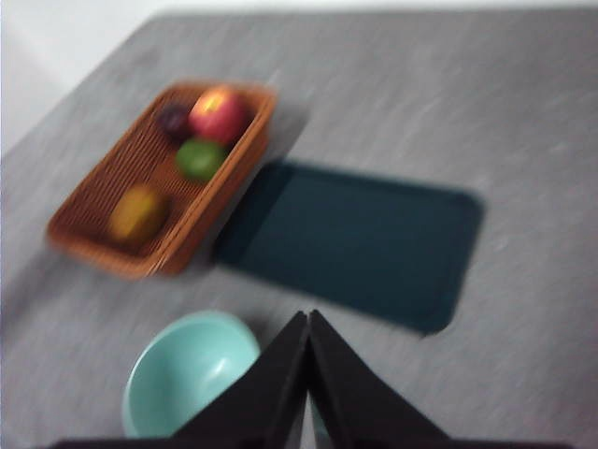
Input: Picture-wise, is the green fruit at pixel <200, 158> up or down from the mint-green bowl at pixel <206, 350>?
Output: up
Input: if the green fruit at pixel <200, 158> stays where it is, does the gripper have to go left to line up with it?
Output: Yes
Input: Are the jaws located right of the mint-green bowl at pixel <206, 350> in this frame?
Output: Yes
